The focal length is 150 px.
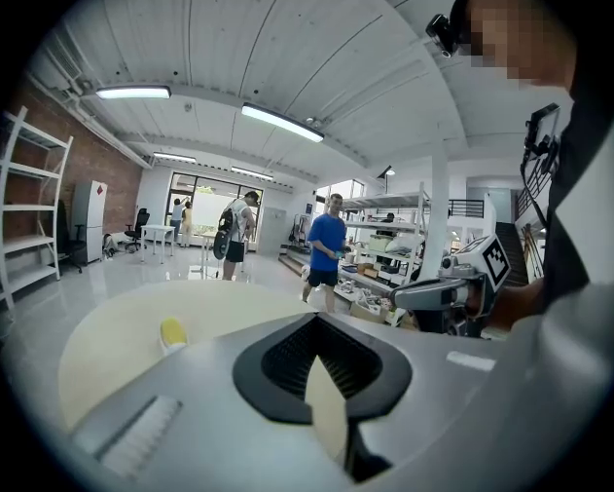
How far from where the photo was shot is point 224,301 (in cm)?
66.3

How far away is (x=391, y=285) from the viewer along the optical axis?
71.25 inches

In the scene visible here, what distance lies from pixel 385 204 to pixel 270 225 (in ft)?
13.940

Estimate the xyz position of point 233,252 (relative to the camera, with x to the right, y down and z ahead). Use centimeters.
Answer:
(-119.4, 11.3, 223.3)

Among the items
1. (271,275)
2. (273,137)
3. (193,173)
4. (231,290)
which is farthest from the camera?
(193,173)

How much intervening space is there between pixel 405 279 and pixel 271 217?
490.2 centimetres

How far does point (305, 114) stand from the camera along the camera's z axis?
1843mm

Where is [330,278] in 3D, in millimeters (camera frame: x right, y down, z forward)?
(325, 450, 2006)

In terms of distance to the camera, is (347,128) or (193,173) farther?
(193,173)

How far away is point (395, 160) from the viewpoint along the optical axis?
7.599 ft

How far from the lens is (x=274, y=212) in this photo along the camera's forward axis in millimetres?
5529

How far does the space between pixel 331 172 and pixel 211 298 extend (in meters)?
4.334

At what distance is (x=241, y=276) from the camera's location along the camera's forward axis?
313.0cm

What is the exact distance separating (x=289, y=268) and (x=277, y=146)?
3.376 m

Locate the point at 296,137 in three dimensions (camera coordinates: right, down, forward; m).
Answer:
(-0.223, -2.162, 2.533)

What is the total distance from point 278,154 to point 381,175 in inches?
101.55

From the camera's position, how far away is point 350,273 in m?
2.462

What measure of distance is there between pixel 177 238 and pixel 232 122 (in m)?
4.400

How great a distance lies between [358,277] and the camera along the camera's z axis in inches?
90.01

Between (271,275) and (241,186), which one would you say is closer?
(271,275)

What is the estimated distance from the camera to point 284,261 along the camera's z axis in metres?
4.968

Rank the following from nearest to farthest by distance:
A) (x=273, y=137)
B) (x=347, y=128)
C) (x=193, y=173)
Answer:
1. (x=347, y=128)
2. (x=273, y=137)
3. (x=193, y=173)

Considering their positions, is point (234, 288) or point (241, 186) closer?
point (234, 288)
